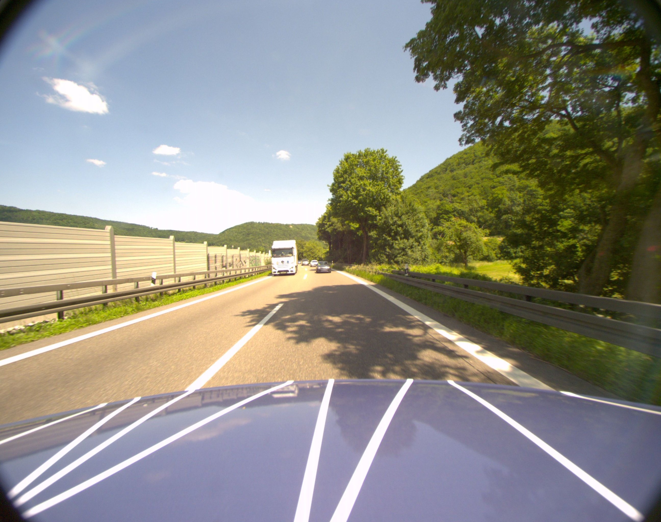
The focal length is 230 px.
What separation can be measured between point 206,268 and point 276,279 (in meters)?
6.29

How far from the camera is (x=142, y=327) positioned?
6576 mm

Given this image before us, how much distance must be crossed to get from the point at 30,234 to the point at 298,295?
8.94m

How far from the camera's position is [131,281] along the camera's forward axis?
8.73 meters

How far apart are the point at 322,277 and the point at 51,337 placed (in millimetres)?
16661

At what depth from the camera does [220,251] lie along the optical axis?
2024 centimetres

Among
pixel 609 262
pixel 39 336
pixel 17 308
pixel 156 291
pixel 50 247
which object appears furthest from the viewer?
pixel 156 291

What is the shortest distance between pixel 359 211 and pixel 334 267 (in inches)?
567

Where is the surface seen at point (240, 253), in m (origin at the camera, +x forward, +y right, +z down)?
(25.48, -10.05, -1.08)

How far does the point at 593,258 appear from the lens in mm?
6005

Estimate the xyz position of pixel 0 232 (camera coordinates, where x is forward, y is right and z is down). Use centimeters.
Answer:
(634, -906, -86)

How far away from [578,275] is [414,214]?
2111cm

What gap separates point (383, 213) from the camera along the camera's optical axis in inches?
1091

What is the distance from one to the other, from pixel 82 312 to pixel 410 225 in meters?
24.9

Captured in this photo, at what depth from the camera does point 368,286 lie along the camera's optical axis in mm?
13604

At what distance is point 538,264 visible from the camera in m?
7.05

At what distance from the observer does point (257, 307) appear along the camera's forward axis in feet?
28.4

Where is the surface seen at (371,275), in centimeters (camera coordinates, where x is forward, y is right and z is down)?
(1560, 266, 82)

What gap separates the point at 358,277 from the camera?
19.1 meters

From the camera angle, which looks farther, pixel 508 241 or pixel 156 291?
pixel 156 291

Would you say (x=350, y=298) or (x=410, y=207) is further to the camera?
(x=410, y=207)

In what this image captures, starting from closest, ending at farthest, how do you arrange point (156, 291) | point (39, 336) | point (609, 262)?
point (609, 262) < point (39, 336) < point (156, 291)

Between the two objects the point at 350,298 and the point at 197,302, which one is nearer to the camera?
the point at 350,298
